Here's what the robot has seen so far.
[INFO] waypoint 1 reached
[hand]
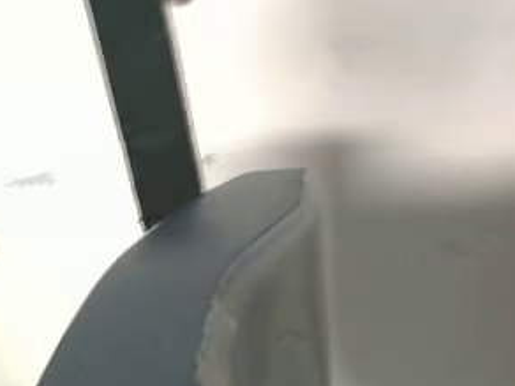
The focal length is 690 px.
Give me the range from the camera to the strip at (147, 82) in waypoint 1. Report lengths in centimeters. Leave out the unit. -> 18.3
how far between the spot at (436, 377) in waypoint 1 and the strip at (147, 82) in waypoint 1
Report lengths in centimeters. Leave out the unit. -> 12.6
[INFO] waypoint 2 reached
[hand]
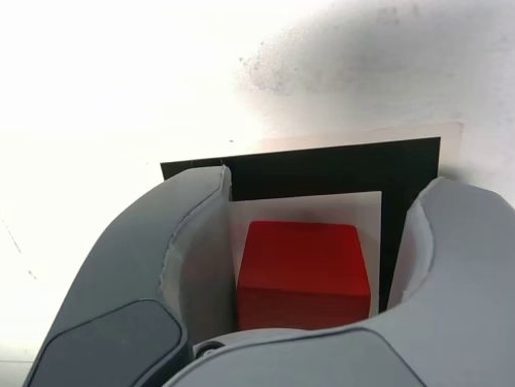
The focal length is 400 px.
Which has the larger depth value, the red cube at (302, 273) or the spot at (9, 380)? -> spot at (9, 380)
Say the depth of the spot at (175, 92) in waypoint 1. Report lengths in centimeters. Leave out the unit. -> 18.3
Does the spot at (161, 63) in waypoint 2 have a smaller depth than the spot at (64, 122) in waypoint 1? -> yep
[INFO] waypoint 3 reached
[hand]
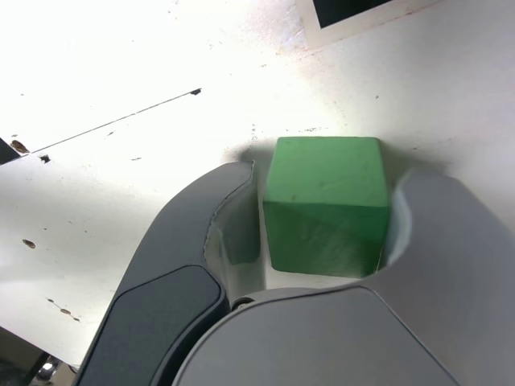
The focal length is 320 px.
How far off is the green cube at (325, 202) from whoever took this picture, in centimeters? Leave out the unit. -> 9.7
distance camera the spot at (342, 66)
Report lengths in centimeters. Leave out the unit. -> 10.8
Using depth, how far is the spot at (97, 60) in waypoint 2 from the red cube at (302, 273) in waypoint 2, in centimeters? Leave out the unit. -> 9.9
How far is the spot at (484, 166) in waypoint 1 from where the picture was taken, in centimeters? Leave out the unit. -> 18.2
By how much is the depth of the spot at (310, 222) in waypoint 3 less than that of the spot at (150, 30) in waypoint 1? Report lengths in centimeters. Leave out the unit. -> 7.5
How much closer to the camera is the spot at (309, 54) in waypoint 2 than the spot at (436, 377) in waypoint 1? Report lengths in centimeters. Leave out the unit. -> 8.4
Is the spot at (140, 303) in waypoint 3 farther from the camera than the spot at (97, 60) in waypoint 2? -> nope
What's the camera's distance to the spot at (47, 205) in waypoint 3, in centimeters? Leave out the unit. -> 19.7
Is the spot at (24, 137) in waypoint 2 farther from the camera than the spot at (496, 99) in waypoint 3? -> yep
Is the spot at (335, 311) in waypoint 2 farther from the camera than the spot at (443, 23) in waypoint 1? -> nope
